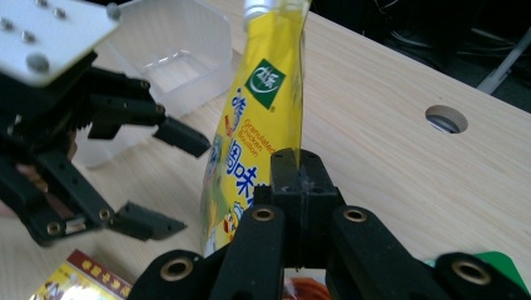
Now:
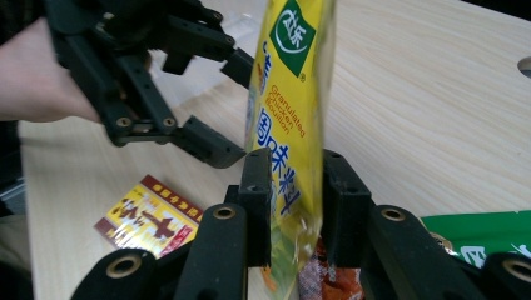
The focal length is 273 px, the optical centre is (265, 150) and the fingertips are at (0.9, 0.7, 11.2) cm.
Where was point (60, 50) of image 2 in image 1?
out of view
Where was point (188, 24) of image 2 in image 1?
[113, 99]
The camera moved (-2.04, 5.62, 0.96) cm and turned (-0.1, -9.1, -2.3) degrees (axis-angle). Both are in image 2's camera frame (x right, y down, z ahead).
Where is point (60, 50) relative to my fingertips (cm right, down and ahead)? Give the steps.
In image 1: out of view, so can't triangulate
Depth ≈ 14.0 cm
Right of the camera = (x - centre x) · depth / focal length = (60 - 265) · 14.0 / 273 = -10.5 cm
Down from the camera = (y - centre y) · depth / focal length = (50 - 150) · 14.0 / 273 = -5.1 cm
Offset = (right, down, depth) - fingertips = (-10.5, -5.1, 14.0) - (0.9, 0.7, 11.2) = (-11.4, -5.8, 2.8) cm
Between the fingers? no
